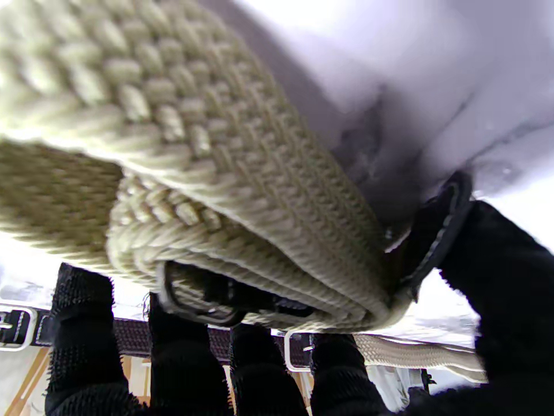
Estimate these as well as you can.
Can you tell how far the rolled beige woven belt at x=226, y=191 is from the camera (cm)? 5.1 centimeters
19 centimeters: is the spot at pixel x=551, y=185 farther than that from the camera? no
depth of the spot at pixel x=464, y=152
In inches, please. 3.4 inches
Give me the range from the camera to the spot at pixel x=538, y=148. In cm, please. 8.3 centimeters
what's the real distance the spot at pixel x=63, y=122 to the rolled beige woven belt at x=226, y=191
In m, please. 0.024 meters
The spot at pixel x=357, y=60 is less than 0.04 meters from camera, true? no
